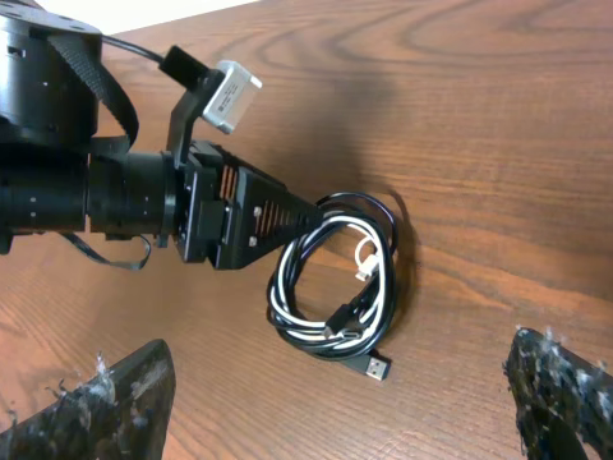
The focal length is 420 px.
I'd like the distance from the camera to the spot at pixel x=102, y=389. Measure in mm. 76
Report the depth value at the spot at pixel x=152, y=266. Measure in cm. 46.2
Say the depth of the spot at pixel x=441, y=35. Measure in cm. 38.0
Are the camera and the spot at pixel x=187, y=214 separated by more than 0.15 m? yes
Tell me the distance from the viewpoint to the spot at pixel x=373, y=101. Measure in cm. 39.1
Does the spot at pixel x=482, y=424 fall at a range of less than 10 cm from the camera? no
